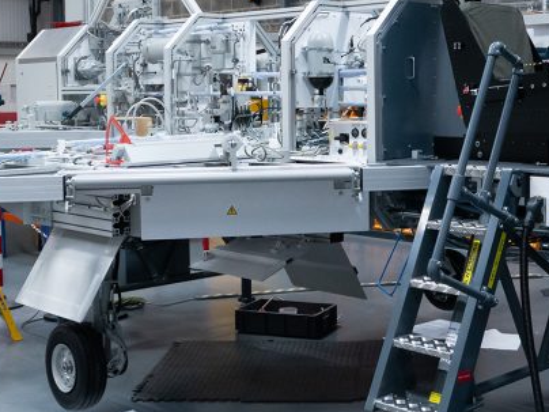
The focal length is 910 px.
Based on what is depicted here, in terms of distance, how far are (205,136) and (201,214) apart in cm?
54

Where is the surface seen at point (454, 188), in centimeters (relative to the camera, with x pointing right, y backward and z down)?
(64, -321, -6)

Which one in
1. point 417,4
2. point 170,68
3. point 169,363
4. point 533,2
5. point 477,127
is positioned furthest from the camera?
point 533,2

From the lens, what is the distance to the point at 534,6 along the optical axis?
8.24m

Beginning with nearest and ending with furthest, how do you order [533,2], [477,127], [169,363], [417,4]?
[477,127] → [417,4] → [169,363] → [533,2]

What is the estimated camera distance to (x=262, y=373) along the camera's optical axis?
16.4ft

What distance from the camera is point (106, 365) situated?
430 cm

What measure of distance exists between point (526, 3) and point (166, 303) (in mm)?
4358

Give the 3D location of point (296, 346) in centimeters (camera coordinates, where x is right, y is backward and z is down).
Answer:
(14, -555, 84)

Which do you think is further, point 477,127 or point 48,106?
point 48,106

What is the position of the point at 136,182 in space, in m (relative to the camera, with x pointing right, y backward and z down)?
(-0.51, -3.54, -0.09)

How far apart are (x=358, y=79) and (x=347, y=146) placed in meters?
1.31

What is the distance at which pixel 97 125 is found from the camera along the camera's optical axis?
754cm

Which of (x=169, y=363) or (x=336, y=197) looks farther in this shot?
(x=169, y=363)

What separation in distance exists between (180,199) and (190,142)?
0.42m

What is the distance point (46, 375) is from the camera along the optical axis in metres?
4.85

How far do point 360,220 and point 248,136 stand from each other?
82.7 inches

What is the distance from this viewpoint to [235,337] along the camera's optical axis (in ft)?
19.1

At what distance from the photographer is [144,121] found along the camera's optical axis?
17.8ft

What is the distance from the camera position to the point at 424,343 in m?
3.28

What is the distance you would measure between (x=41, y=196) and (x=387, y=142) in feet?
4.81

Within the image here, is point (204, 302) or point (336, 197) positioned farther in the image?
point (204, 302)

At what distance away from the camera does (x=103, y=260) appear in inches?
154
